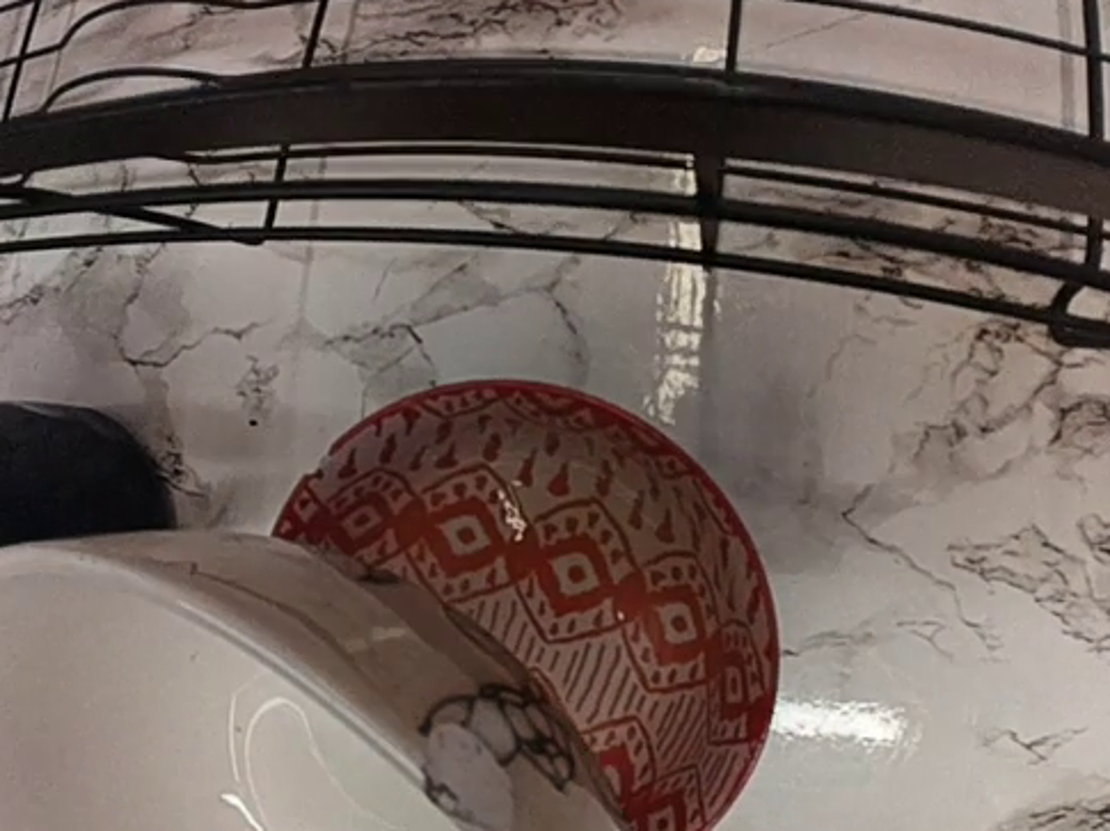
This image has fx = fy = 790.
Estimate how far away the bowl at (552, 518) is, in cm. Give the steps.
Physical size ≈ 10.5 cm
Edge pixels: (385, 407), (762, 744)
Size in pixels = √((762 - 385)² + (744 - 407)²) = 506 px
Distance = focal length × physical size / size in pixels = 790 × 10.5 / 506 = 16.4 cm
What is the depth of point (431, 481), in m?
0.165
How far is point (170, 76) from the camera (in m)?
0.211
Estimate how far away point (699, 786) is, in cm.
16.4
